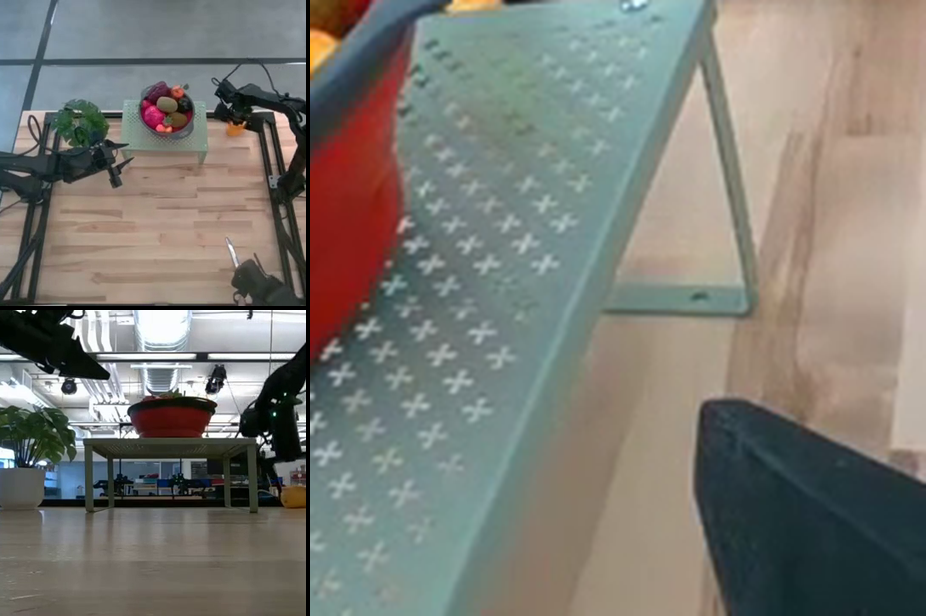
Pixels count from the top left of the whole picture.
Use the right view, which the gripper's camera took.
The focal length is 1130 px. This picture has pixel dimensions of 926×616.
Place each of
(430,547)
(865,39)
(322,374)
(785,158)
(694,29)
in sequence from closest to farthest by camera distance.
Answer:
(430,547) < (322,374) < (694,29) < (785,158) < (865,39)

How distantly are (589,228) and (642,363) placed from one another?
16.1 centimetres

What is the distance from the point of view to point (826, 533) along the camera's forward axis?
8.7 cm

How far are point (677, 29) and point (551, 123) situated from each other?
0.175 feet

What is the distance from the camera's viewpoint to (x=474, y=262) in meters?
0.286

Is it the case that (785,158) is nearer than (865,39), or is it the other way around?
(785,158)

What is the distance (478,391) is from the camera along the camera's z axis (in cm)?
25.1

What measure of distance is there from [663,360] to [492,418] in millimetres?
201

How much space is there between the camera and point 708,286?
46.4 cm

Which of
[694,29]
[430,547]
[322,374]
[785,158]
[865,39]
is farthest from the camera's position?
[865,39]

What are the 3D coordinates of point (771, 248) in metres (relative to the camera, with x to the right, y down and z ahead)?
(0.058, -0.024, 0.472)

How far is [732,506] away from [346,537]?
0.143 meters

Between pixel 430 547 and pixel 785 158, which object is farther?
pixel 785 158

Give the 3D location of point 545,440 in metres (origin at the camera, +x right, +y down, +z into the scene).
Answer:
(-0.017, 0.029, 0.250)

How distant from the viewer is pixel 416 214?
1.009 ft

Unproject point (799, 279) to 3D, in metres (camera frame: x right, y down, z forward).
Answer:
(0.066, -0.011, 0.454)

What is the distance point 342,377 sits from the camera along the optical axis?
263 millimetres

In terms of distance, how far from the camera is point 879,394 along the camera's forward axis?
0.406 m

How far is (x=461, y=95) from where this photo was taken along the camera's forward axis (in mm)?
350

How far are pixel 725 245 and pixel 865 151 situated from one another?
75 millimetres

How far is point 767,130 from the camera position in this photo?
20.86 inches

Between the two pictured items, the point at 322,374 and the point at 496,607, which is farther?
the point at 496,607

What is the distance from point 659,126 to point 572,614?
156 millimetres
